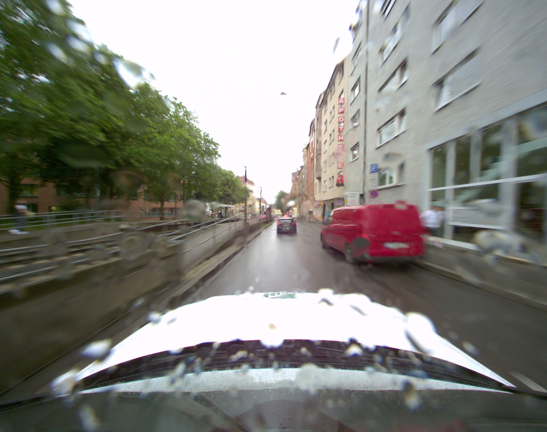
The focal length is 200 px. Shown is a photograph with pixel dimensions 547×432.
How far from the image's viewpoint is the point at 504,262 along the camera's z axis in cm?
522

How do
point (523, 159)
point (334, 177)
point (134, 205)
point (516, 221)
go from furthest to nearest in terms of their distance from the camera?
point (134, 205) → point (334, 177) → point (516, 221) → point (523, 159)

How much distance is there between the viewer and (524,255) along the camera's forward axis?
5562mm

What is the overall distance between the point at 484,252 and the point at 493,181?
237 cm

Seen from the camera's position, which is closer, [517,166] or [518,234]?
[517,166]

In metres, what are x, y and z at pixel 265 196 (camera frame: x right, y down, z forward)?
(-1.97, -3.00, 33.77)

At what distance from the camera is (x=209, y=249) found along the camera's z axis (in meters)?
7.14

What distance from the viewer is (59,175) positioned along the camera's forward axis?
55.2ft

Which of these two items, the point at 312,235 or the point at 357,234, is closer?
the point at 357,234

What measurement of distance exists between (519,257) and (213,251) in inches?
348

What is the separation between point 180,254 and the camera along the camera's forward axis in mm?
4262

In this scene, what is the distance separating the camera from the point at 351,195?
13.4 meters

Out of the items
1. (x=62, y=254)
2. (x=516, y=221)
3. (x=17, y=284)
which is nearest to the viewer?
(x=17, y=284)

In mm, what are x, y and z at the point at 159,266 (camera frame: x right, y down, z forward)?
(-2043, 874, 3533)

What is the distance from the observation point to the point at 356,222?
5745mm

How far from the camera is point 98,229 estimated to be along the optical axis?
41.5 feet

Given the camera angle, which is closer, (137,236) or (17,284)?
(17,284)

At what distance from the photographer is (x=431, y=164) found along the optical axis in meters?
9.19

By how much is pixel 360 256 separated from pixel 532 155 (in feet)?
19.4

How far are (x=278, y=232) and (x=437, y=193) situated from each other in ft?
35.2

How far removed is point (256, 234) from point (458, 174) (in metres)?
11.8

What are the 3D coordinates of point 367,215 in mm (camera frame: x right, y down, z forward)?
(2421, 7, 5475)

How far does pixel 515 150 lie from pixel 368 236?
16.9ft
